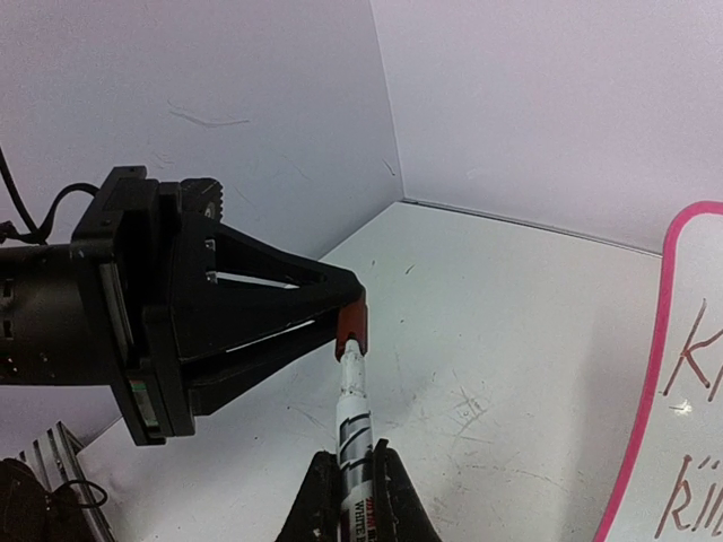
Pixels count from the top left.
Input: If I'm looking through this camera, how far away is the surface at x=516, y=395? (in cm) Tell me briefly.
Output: It's 35.7 centimetres away.
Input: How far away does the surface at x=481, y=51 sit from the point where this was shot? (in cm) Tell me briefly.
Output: I'd say 53.4 centimetres.
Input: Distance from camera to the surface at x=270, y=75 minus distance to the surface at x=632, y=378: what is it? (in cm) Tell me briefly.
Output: 18.0 centimetres behind.
